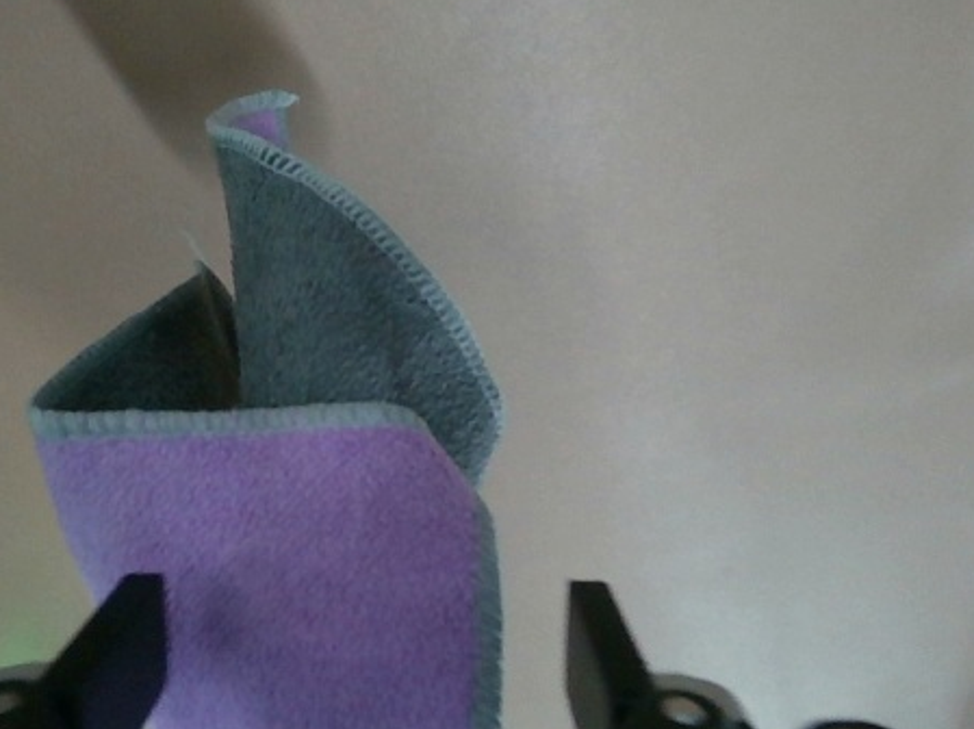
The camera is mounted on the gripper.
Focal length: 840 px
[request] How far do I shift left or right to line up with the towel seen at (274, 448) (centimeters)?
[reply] Roughly 1.6 cm left for the towel seen at (274, 448).
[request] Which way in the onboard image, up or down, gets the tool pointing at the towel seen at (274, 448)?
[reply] Up in the wrist-cam view.
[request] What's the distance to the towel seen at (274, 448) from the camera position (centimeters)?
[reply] Somewhere near 15.2 cm.
